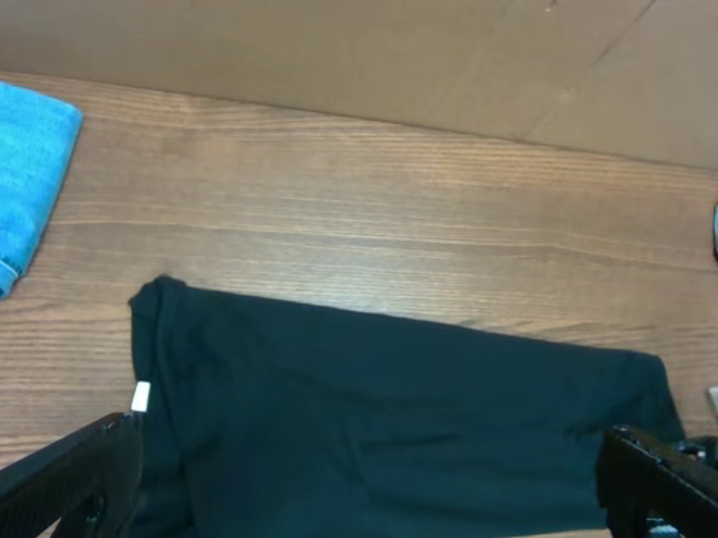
Query: The black garment located at (349, 425) sits on which side of the fingers, left or right?
Result: Left.
Query: By how much should the gripper move forward to bring its tips level with the black garment located at (349, 425)?
Result: Roughly 30.3cm.
